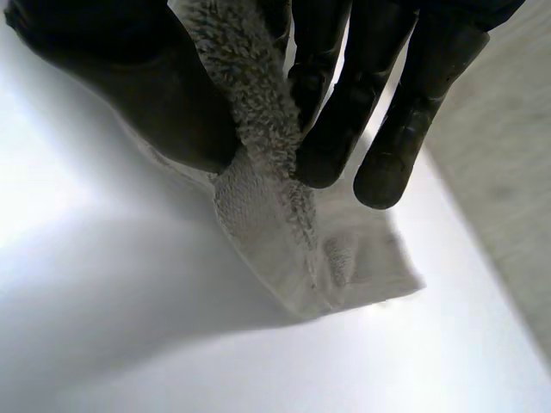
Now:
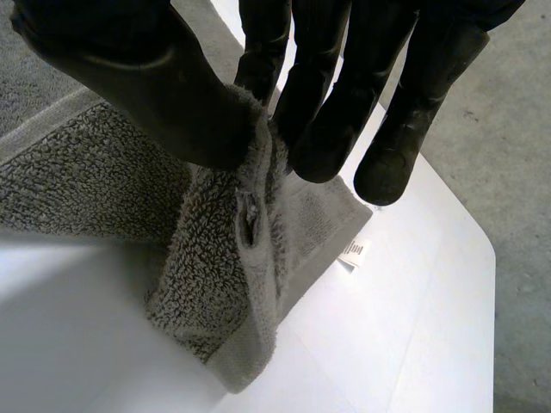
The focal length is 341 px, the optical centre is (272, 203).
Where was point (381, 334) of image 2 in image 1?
out of view
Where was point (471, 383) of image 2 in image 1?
out of view
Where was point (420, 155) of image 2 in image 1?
[527, 336]
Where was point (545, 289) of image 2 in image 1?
out of view
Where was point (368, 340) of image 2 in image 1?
out of view
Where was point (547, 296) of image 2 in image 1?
out of view
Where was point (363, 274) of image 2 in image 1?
out of view
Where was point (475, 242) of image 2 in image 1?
out of view
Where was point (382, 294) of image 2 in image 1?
out of view
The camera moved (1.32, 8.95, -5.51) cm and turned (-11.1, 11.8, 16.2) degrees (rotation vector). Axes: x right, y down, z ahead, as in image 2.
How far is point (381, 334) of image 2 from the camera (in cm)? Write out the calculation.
Same point in image 1: out of view, so can't triangulate
Depth by eye ≈ 29.6 cm
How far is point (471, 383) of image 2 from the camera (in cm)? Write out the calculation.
Same point in image 1: out of view, so can't triangulate
Depth by eye ≈ 35.5 cm
